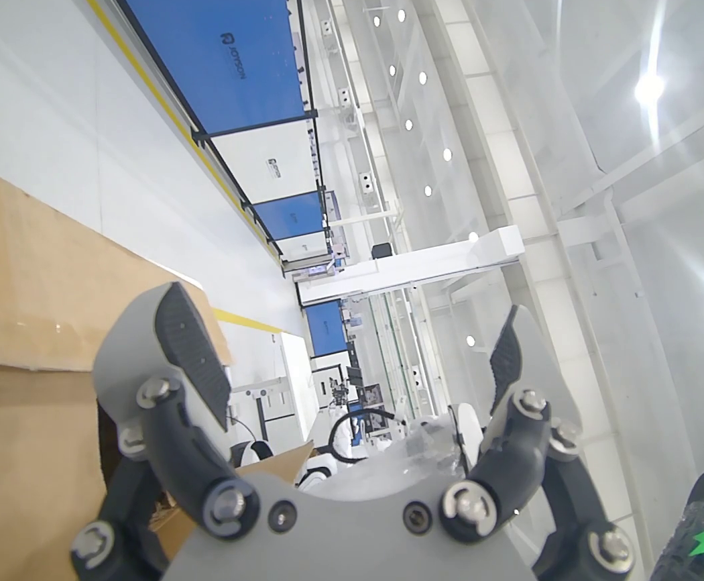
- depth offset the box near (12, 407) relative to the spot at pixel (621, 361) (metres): -4.40
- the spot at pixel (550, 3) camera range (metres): 4.16
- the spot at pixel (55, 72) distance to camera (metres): 1.25
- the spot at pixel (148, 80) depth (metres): 2.09
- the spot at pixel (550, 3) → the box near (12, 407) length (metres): 6.45
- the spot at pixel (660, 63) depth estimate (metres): 3.19
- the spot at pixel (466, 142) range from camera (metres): 5.91
